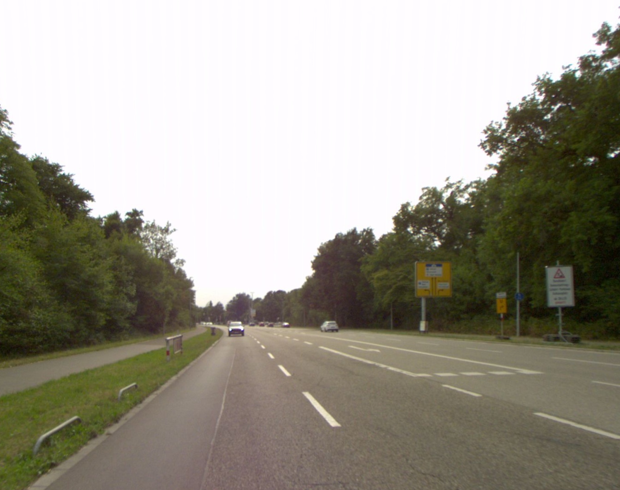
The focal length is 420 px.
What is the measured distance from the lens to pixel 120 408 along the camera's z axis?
7183 millimetres

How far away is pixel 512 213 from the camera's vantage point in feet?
97.4

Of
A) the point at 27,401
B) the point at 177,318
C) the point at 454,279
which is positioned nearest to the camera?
the point at 27,401

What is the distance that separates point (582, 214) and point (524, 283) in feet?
36.3

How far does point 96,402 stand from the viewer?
7.95m

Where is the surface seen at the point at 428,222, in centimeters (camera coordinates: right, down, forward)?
(1516, -242, 6092)

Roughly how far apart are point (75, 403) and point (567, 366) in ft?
48.6

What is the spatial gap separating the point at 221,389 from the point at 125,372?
4.99 m

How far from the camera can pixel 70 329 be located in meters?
18.3

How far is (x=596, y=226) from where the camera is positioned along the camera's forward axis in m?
31.0

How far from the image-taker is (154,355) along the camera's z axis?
64.4ft

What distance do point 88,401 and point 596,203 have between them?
91.3 feet

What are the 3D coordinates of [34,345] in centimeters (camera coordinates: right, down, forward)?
(-1331, 464, 1787)

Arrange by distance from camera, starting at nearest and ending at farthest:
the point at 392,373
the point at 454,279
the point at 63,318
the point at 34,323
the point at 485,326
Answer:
the point at 392,373 < the point at 34,323 < the point at 63,318 < the point at 485,326 < the point at 454,279

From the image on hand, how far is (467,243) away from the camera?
52063 mm

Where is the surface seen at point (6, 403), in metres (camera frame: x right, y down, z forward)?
(-6.12, 3.11, 7.17)

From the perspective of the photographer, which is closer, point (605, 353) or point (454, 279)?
point (605, 353)

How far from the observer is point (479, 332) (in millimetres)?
37599

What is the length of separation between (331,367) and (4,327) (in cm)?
1257

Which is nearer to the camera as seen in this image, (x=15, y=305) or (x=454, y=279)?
(x=15, y=305)

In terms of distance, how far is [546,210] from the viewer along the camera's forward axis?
1090 inches

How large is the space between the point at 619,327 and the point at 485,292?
15651 mm

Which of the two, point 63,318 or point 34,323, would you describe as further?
point 63,318
